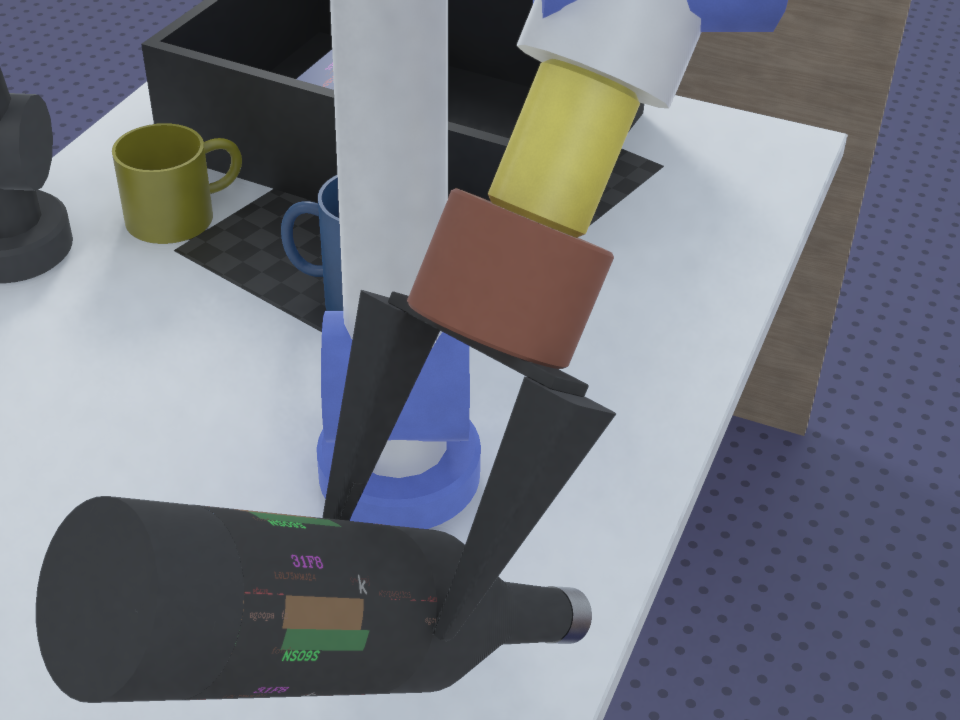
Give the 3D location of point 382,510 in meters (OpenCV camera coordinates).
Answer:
(-0.069, 0.107, 0.972)

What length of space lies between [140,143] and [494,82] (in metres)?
0.40

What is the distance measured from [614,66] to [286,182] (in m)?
0.79

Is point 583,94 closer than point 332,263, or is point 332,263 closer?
point 583,94

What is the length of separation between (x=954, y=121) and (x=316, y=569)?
2480mm

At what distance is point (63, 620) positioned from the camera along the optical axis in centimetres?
52.0

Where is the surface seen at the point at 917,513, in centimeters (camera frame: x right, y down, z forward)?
(61.7, 21.7, 193.4)

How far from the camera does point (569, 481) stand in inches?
40.71

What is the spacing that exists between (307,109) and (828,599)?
3.293ft

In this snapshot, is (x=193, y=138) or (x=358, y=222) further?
(x=193, y=138)

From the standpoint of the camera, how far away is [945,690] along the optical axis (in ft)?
5.61

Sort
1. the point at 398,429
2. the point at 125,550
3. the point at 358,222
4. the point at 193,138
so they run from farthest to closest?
the point at 193,138
the point at 398,429
the point at 358,222
the point at 125,550

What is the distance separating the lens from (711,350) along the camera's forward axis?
115.2 cm

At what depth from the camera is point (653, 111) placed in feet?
4.74

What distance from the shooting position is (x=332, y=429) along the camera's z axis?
93.9 cm

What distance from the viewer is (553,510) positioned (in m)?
1.01

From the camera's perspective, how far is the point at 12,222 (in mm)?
1188
